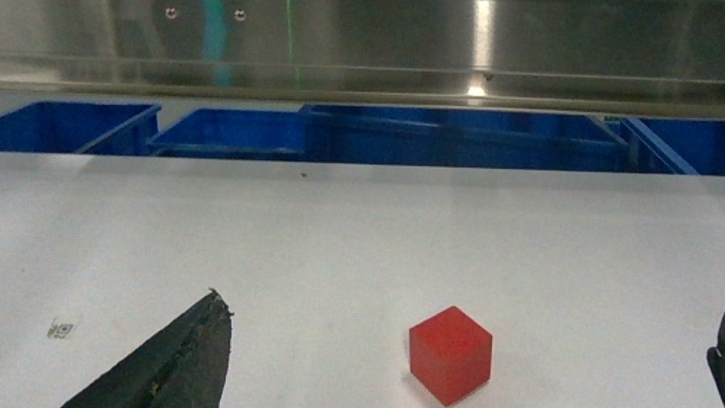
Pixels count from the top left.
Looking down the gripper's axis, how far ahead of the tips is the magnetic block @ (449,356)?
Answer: Roughly 15.5 cm.
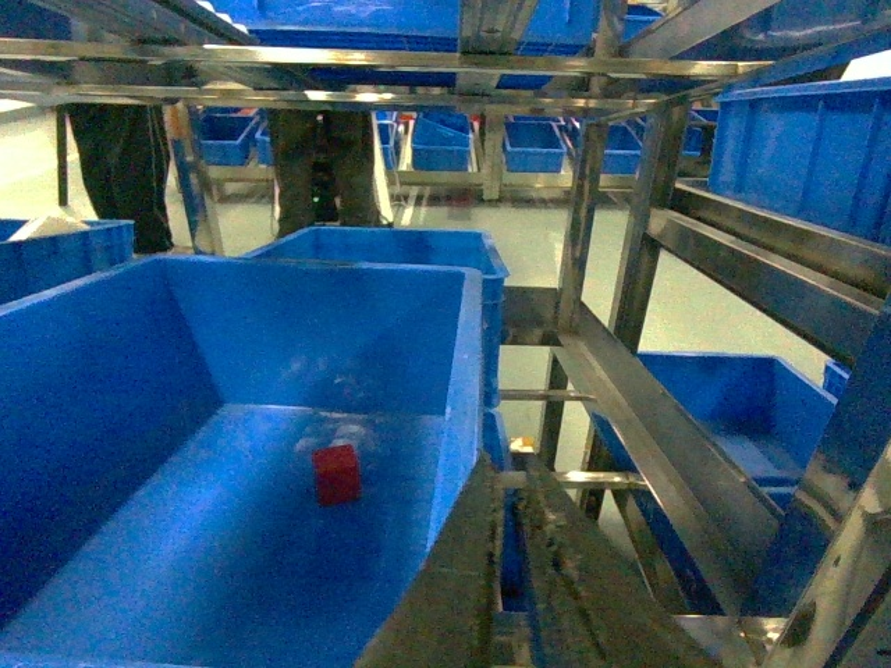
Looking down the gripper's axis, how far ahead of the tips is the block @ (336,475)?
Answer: Roughly 27.6 cm.
